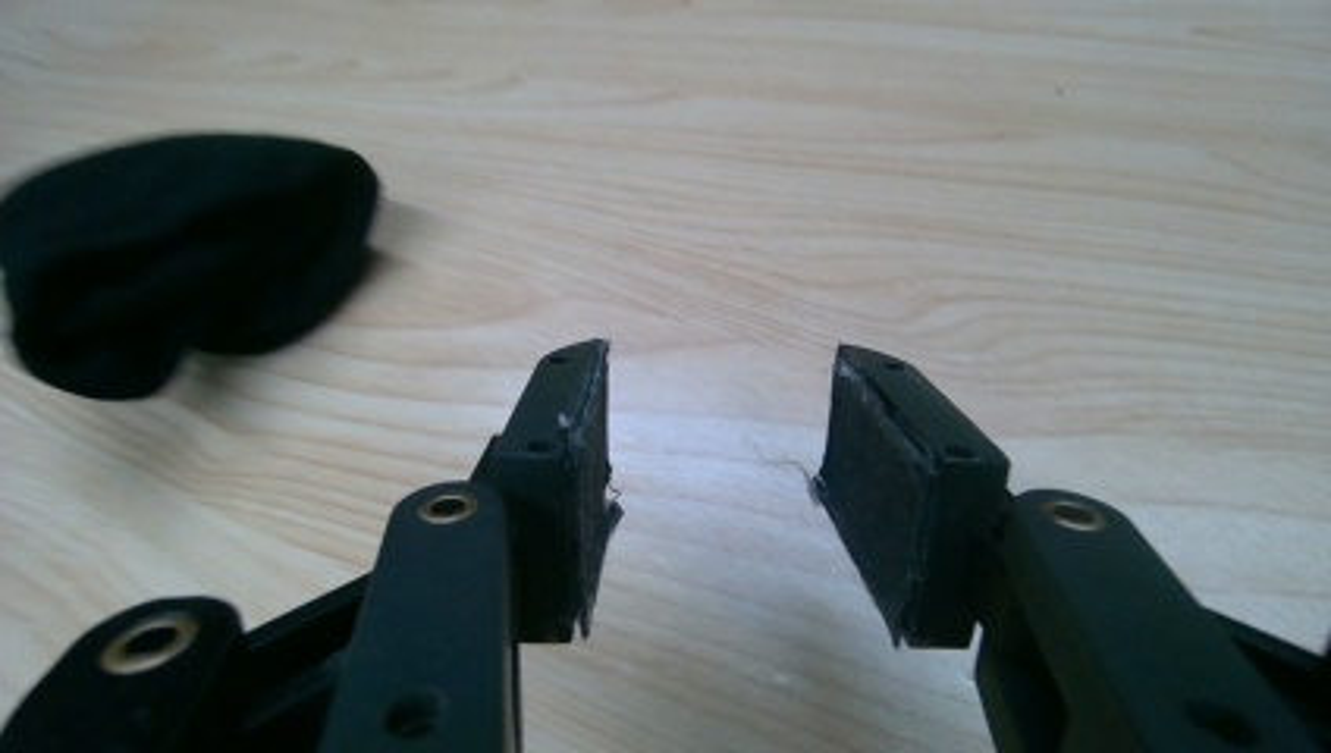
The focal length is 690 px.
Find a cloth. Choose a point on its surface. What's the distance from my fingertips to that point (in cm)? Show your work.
Where the fingertips would meet: pixel (718, 415), depth ≈ 11.2 cm
Cloth: pixel (180, 261), depth ≈ 17.0 cm
Forward = object depth - fingertip depth = 17.0 - 11.2 = 5.8 cm
Right of the fingertips ≈ -13.0 cm
Down from the fingertips ≈ -3.5 cm
Distance = √(forward² + right² + down²) = √(5.8² + (-13.0)² + (-3.5)²) = 14.7 cm
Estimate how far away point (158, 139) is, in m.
0.191
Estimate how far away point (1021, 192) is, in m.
0.184
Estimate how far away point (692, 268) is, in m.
0.186
